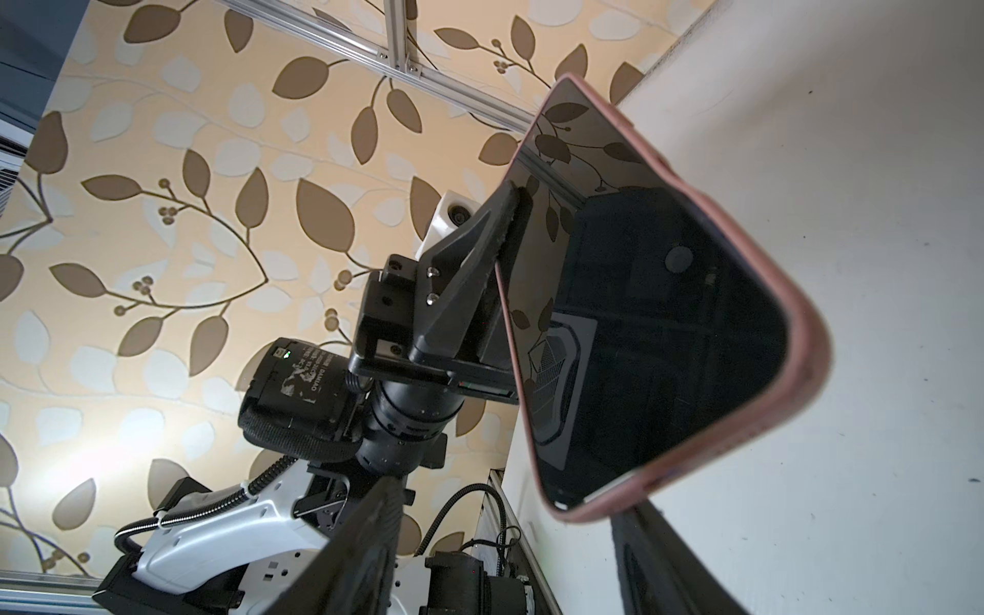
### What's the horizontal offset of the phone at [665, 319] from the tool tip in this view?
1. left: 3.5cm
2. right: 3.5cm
2

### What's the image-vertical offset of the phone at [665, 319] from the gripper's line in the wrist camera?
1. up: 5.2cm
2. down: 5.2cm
1

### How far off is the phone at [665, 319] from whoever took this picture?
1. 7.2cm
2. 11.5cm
1

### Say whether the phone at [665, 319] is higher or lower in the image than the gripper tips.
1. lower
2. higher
2

